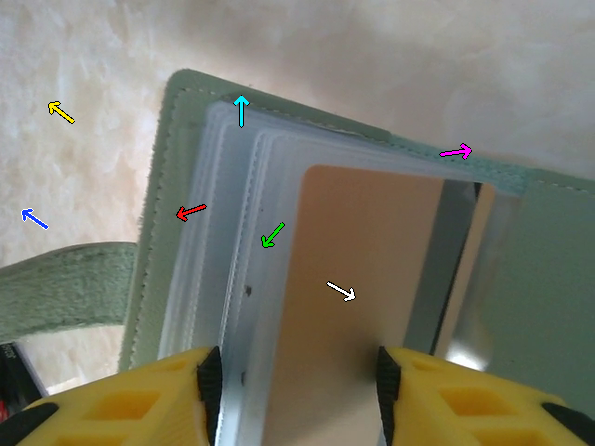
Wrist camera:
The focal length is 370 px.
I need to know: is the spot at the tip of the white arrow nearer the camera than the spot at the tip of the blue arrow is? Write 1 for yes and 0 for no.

1

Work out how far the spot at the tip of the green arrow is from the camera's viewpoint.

3.3 inches

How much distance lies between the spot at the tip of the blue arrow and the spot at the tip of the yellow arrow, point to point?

4.0 inches

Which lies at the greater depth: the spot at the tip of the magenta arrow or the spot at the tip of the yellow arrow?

the spot at the tip of the yellow arrow

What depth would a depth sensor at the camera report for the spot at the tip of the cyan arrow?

3.1 inches

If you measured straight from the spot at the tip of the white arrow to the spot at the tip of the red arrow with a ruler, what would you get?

1.9 inches

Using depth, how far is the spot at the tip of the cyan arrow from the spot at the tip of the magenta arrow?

2.6 inches

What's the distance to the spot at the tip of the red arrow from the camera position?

3.2 inches

